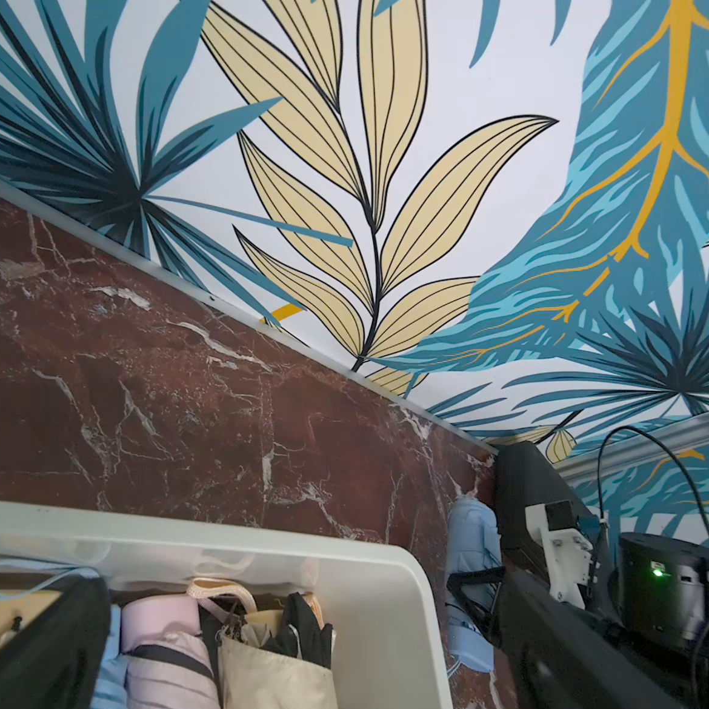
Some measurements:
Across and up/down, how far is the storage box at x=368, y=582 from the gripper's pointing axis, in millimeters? Right 48 millimeters / down 173 millimeters.
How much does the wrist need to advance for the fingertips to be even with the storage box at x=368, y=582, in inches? 5.1 inches.
